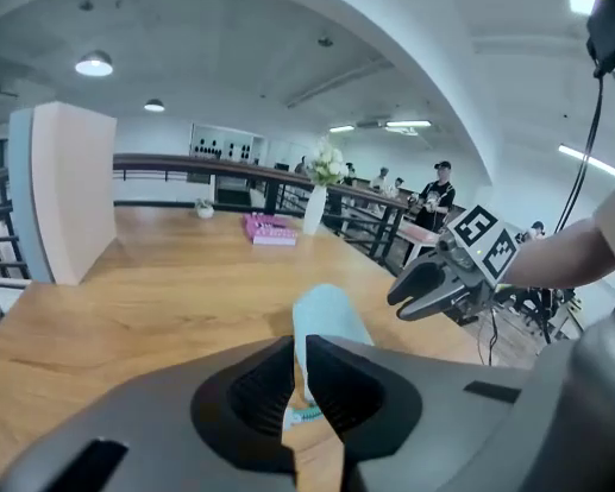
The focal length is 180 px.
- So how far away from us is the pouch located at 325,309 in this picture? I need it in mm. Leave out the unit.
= 296
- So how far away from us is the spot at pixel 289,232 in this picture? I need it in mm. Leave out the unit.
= 655
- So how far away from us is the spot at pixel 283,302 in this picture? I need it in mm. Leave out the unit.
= 353
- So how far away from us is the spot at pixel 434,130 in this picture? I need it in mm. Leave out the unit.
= 3514
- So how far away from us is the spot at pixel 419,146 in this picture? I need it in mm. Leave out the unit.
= 4100
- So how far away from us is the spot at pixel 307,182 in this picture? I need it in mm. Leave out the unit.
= 1008
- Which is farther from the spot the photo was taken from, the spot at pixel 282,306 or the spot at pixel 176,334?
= spot at pixel 282,306
